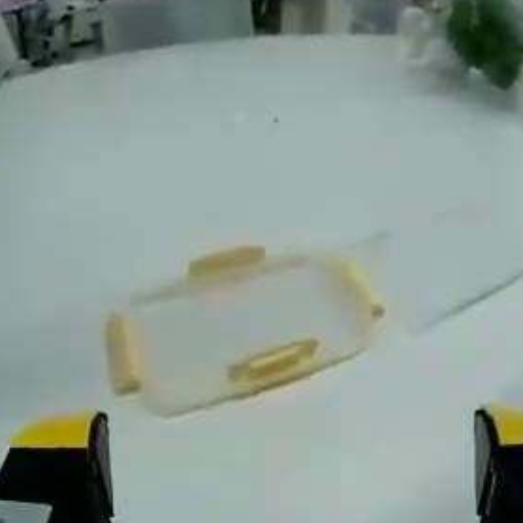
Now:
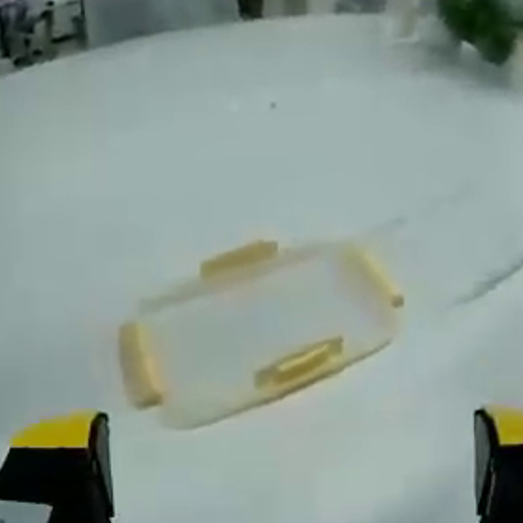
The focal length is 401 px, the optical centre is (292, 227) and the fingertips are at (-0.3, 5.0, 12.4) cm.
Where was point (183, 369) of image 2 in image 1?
[164, 361]
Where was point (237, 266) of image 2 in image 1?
[224, 268]
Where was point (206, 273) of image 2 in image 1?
[193, 273]
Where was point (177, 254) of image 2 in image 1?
[169, 254]
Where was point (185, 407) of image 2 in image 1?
[163, 396]
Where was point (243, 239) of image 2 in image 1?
[230, 243]
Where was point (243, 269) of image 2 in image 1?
[230, 272]
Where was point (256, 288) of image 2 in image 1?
[242, 291]
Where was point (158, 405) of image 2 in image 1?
[137, 392]
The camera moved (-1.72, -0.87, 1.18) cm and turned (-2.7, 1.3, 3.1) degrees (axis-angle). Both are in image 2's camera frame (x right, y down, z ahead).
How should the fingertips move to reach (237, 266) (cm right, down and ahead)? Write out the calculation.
Same point in image 1: (224, 268)
Lens distortion: small
Without the rotation = (224, 268) rotated by (2.7, -1.3, -3.1) degrees = (217, 253)
Parallax in x = 217 - 237 = -20 px
Pixels from centre = 217 - 292 = -75 px
Depth = (focal length * move right - pixels from centre * move ahead) / parallax = (401 * (-1.72) - (-75) * 1.18) / (-20) = (-689.72 - (-88.5)) / (-20) = -601.22 / (-20) = 30.1 cm
Right of the camera = (x - centre x) * depth / focal length = (237 - 292) * 30.1 / 401 = -4.1 cm
Down from the camera = (y - centre y) * depth / focal length = (266 - 227) * 30.1 / 401 = 2.9 cm
From the fingertips = (right, down, depth) - fingertips = (-4.1, 2.9, 30.1) - (-0.3, 5.0, 12.4) = (-3.8, -2.1, 17.7) cm
Between the fingers? no
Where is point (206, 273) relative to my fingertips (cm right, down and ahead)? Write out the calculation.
Same point in image 1: (193, 273)
Lens distortion: small
Without the rotation = (193, 273) rotated by (2.7, -1.3, -3.1) degrees = (186, 260)
Parallax in x = 186 - 206 = -20 px
Pixels from centre = 186 - 292 = -106 px
Depth = (focal length * move right - pixels from centre * move ahead) / parallax = (401 * (-1.72) - (-106) * 1.18) / (-20) = (-689.72 - (-125.08)) / (-20) = -564.64 / (-20) = 28.2 cm
Right of the camera: about -6.2 cm
Down from the camera: about 3.3 cm
From the fingertips = (right, down, depth) - fingertips = (-6.2, 3.3, 28.2) - (-0.3, 5.0, 12.4) = (-5.9, -1.7, 15.8) cm
Between the fingers? no
